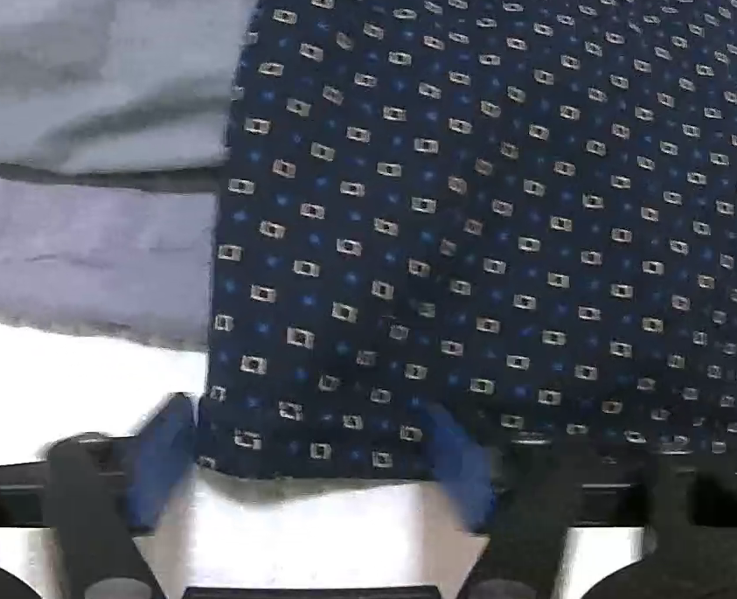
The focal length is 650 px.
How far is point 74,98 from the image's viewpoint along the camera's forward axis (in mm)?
171

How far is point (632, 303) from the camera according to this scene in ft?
0.578

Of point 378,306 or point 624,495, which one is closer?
point 624,495

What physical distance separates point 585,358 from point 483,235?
4.4 centimetres

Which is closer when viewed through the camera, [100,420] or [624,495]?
[624,495]

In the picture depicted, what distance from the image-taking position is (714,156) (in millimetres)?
191

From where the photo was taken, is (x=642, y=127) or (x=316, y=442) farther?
(x=642, y=127)

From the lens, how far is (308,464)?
0.155m

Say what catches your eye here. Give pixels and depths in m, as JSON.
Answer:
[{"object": "navy dotted shirt", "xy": [557, 92], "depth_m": 0.188}]

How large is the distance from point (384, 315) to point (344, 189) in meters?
0.034

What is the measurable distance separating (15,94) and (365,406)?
0.137 m

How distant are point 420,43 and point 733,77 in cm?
12.0

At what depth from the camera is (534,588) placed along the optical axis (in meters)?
0.067

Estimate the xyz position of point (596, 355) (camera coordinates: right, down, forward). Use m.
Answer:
(0.063, 0.016, 0.172)

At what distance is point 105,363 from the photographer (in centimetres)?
17.2

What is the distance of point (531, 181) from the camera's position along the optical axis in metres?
0.181

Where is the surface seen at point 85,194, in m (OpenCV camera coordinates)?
(-0.083, -0.030, 0.179)

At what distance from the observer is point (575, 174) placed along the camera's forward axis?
0.184 metres
